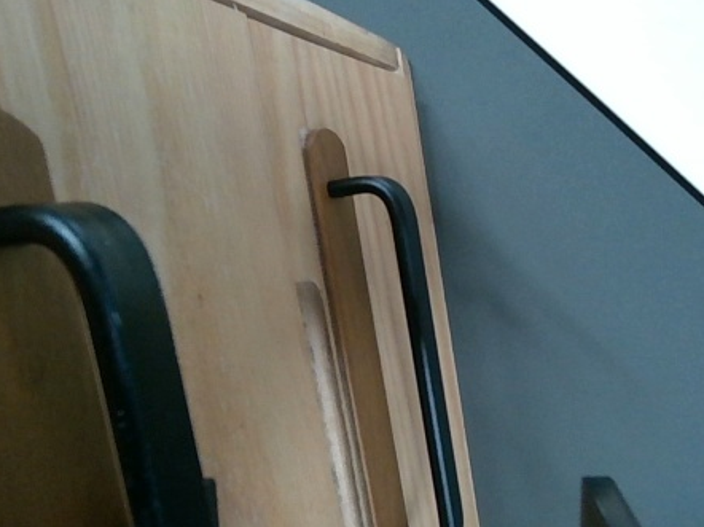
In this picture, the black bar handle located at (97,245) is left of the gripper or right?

Left!

